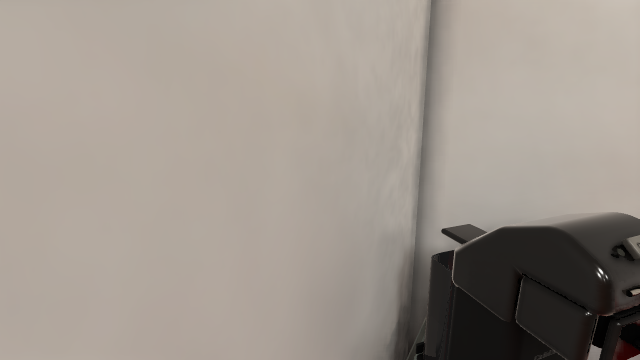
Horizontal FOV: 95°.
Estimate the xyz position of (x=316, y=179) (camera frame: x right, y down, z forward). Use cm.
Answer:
(-0.3, 0.0, 25.7)

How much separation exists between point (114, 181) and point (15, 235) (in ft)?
0.12

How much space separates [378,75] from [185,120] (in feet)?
0.81

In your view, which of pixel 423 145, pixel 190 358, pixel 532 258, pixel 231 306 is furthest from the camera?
pixel 423 145

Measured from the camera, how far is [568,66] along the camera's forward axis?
0.40m

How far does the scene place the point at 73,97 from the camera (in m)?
0.11

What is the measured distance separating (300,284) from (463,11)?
45.8 cm

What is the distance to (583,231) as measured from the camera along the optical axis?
233 millimetres

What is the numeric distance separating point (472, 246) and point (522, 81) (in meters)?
0.27

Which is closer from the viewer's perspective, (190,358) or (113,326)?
(113,326)

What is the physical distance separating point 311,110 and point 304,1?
77mm

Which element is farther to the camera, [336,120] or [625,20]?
[625,20]

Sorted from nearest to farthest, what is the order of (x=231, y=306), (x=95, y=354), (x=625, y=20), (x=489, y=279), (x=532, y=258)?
(x=95, y=354)
(x=231, y=306)
(x=532, y=258)
(x=489, y=279)
(x=625, y=20)

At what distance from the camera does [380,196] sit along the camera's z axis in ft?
1.28

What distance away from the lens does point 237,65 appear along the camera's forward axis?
0.565 feet

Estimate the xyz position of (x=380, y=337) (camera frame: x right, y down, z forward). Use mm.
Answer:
(95, 247, 464)

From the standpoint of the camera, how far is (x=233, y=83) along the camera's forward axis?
0.17m

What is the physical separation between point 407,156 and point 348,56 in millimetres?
233

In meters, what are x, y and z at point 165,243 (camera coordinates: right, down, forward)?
(-0.078, 0.032, 0.149)

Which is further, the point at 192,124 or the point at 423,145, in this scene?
the point at 423,145

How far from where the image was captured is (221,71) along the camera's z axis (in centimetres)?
16.4

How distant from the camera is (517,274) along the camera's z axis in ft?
0.88

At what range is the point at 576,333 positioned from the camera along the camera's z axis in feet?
0.73
